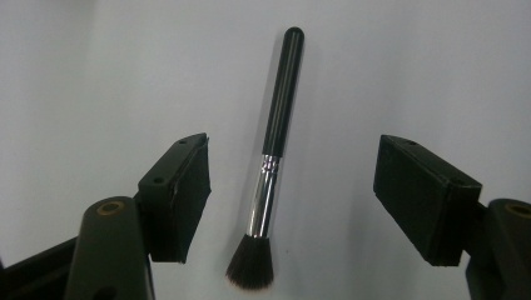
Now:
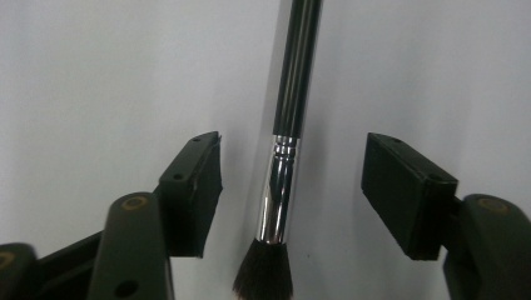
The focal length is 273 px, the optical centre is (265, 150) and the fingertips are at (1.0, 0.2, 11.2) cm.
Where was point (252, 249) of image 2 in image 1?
[243, 242]
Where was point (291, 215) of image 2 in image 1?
[274, 216]
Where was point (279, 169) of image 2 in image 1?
[265, 180]
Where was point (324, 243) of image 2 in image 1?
[301, 241]
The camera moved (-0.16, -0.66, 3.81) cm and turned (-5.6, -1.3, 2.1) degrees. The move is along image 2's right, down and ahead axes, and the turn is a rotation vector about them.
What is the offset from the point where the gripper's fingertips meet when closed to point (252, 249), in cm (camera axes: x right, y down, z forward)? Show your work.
Same point in image 1: (243, 242)
Lens distortion: small
Without the rotation = (243, 242) rotated by (5.6, 1.3, -2.1) degrees = (253, 214)
Shift in y = 214 - 249 = -35 px
Pixels from centre = 214 - 150 = 64 px
Depth = (focal length * move down - pixels from centre * move ahead) / shift = (273 * (-0.66) - 64 * 3.81) / (-35) = (-180.18 - 243.84) / (-35) = -424.02 / (-35) = 12.1 cm
Right of the camera = (x - centre x) * depth / focal length = (252 - 265) * 12.1 / 273 = -0.6 cm
Down from the camera = (y - centre y) * depth / focal length = (249 - 150) * 12.1 / 273 = 4.4 cm
From the fingertips = (right, down, depth) - fingertips = (-0.6, 4.4, 12.1) - (1.0, 0.2, 11.2) = (-1.6, 4.2, 0.9) cm
Would closing now pinch that exact spot? no
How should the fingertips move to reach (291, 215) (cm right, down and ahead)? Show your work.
Same point in image 1: (274, 216)
Lens distortion: small
Without the rotation = (274, 216) rotated by (5.6, 1.3, -2.1) degrees = (282, 188)
Shift in y = 188 - 215 = -27 px
Pixels from centre = 188 - 150 = 38 px
Depth = (focal length * move down - pixels from centre * move ahead) / shift = (273 * (-0.66) - 38 * 3.81) / (-27) = (-180.18 - 144.78) / (-27) = -324.96 / (-27) = 12.0 cm
Right of the camera = (x - centre x) * depth / focal length = (291 - 265) * 12.0 / 273 = 1.1 cm
Down from the camera = (y - centre y) * depth / focal length = (215 - 150) * 12.0 / 273 = 2.9 cm
From the fingertips = (right, down, depth) - fingertips = (1.1, 2.9, 12.0) - (1.0, 0.2, 11.2) = (0.1, 2.7, 0.8) cm
Would closing now pinch that exact spot? no
